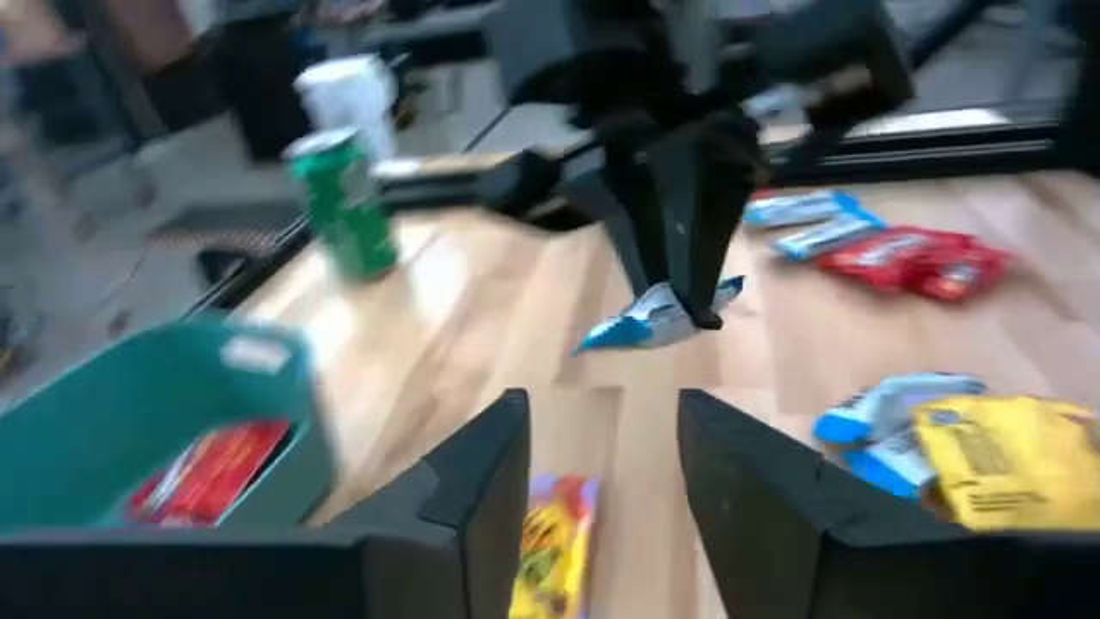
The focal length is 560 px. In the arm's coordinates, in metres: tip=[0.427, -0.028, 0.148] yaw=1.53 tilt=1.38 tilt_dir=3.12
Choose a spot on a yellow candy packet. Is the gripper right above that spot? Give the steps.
Yellow candy packet: pixel (1009, 446)
Spot straight below the gripper: below the image
Offset right in the image ≈ 0.163 m
Offset up in the image ≈ 0.083 m
Image right, in the arm's axes = (cos(yaw), sin(yaw)) = (cos(1.53), sin(1.53)) = (0.041, 0.999)
Image up, in the arm's axes = (-sin(yaw), cos(yaw)) = (-0.999, 0.041)
Move = offset right × image right + offset up × image up = 0.163 × (0.041, 0.999) + 0.083 × (-0.999, 0.041) = (-0.076, 0.166) m
New position = tip + move = (0.427, -0.028) + (-0.076, 0.166) = (0.351, 0.138) m
Length of the move = √((-0.076)² + 0.166²) = 0.183 m
Lined up (within 0.02 m)? 0.183 ≥ 0.02, so no
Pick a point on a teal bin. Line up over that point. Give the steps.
Teal bin: pixel (208, 372)
Spot straight below the gripper: below the image
Offset right in the image ≈ -0.238 m
Offset up in the image ≈ 0.188 m
Image right, in the arm's axes = (cos(yaw), sin(yaw)) = (cos(1.53), sin(1.53)) = (0.041, 0.999)
Image up, in the arm's axes = (-sin(yaw), cos(yaw)) = (-0.999, 0.041)
Move = offset right × image right + offset up × image up = -0.238 × (0.041, 0.999) + 0.188 × (-0.999, 0.041) = (-0.198, -0.230) m
New position = tip + move = (0.427, -0.028) + (-0.198, -0.230) = (0.229, -0.258) m
Length of the move = √((-0.198)² + (-0.230)²) = 0.303 m
Lined up before the move (within 0.02 m)? 0.303 ≥ 0.02, so no
